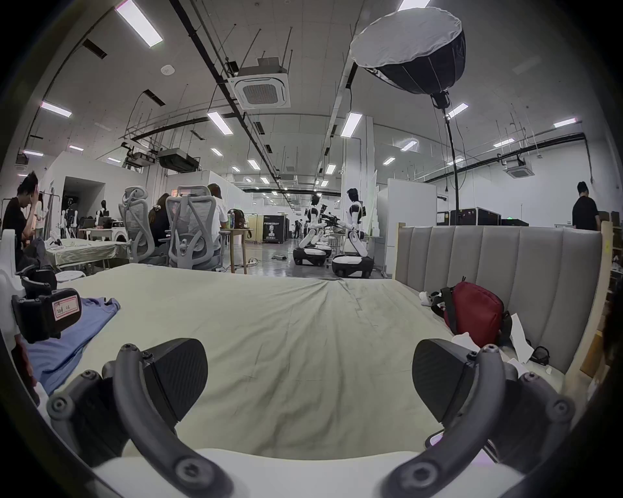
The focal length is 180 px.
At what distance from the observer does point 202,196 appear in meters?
1.331

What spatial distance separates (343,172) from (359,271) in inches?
159.02

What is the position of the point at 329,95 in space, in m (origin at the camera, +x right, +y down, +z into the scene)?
(0.515, -4.348, 4.027)

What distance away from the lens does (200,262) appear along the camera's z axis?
55.25 inches

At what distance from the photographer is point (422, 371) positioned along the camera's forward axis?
0.241ft

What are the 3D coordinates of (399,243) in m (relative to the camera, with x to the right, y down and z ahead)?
(0.556, -0.034, 1.081)

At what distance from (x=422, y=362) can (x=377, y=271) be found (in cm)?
355.7

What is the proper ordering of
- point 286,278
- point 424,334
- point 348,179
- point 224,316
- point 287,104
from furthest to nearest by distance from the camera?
point 348,179, point 287,104, point 286,278, point 224,316, point 424,334

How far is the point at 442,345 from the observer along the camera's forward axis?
68 millimetres

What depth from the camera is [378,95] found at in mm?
3823

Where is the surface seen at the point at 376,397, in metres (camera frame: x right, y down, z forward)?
(0.118, 0.270, 0.253)

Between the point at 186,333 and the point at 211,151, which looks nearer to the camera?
the point at 186,333

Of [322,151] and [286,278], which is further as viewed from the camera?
[322,151]

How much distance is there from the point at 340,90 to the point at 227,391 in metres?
5.067

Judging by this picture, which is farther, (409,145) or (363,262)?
(409,145)

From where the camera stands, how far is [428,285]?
0.780 m

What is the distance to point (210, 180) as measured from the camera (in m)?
5.964

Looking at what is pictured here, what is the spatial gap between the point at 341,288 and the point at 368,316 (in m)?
0.322

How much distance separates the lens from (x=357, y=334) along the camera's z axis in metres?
0.490

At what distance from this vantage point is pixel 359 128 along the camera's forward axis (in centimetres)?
545.8

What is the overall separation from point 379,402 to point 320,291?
0.634 m

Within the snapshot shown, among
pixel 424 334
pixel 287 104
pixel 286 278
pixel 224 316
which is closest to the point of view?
pixel 424 334

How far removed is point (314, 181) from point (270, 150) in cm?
231.0
